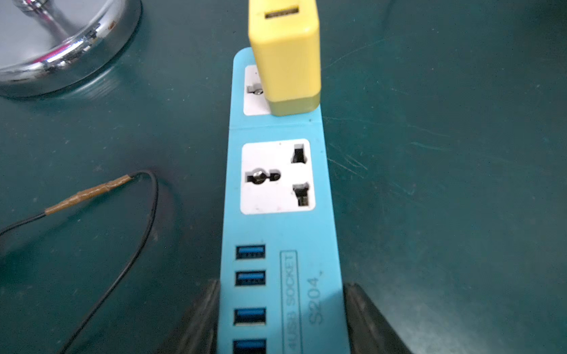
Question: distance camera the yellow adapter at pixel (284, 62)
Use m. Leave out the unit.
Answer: 0.082

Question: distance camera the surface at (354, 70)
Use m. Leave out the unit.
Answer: 0.156

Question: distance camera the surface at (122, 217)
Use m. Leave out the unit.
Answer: 0.134

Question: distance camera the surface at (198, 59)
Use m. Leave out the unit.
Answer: 0.174

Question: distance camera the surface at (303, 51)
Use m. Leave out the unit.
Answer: 0.079

